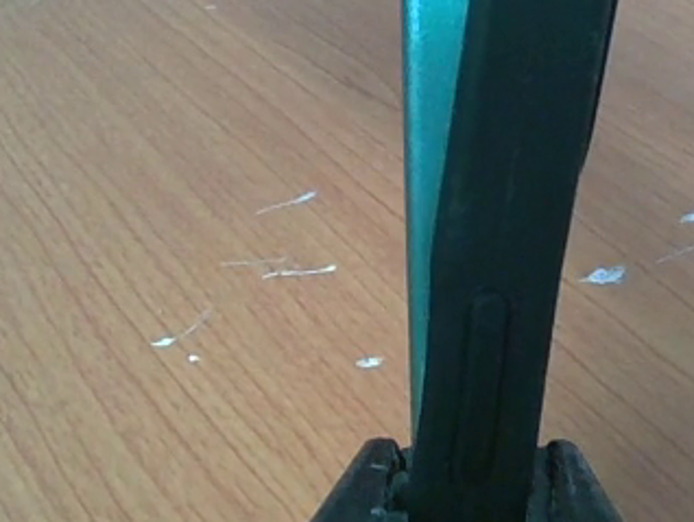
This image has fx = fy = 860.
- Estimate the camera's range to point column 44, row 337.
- The depth is 23.5 centimetres.
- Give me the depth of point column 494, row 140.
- It's 6.6 centimetres away.
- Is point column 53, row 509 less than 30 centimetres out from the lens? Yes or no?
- Yes.
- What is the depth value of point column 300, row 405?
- 21.4 centimetres, roughly.
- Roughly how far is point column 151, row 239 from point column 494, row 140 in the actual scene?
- Straight line: 20.3 centimetres.
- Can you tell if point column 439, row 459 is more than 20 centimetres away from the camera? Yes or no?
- No.
